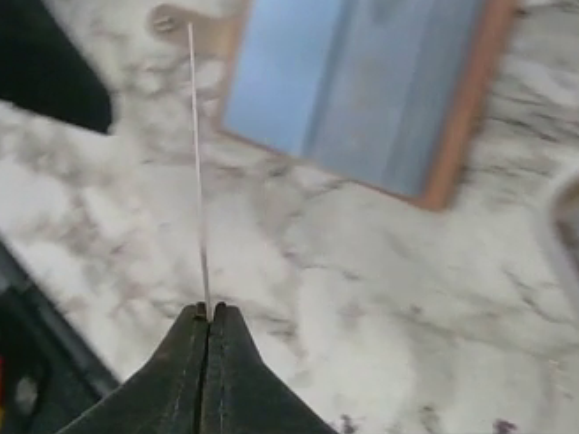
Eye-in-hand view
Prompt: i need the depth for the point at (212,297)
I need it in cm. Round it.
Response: 40 cm

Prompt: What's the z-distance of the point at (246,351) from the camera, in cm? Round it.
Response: 11 cm

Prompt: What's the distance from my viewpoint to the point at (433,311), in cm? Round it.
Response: 30 cm

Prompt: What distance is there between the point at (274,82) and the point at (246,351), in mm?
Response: 269 mm

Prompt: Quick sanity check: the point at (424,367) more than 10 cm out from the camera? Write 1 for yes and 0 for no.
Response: 1

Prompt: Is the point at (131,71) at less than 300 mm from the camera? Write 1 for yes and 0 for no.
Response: 0

